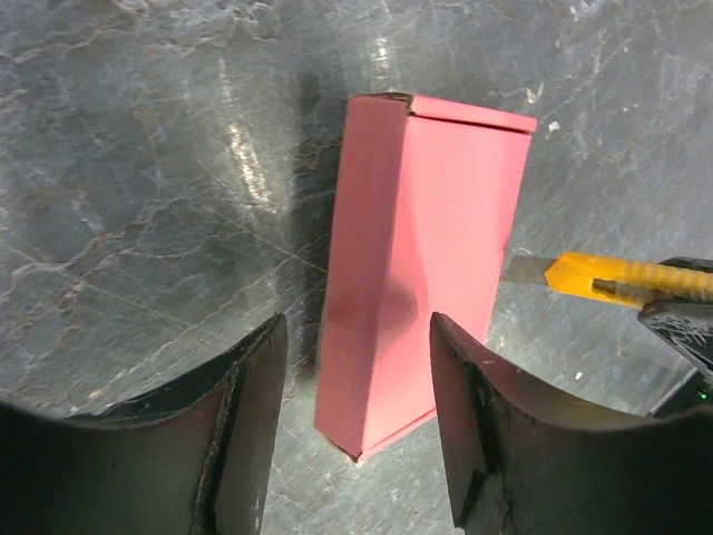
1. The spot at pixel (x=562, y=308) to the spot at pixel (x=632, y=65), how far? I need it in cm.
14.6
2. How far into the scene is the spot at pixel (x=562, y=308), counting from the camera? I need it in cm.
28.4
3. What distance is the spot at pixel (x=324, y=406) from the camera at? I need it in cm.
16.5
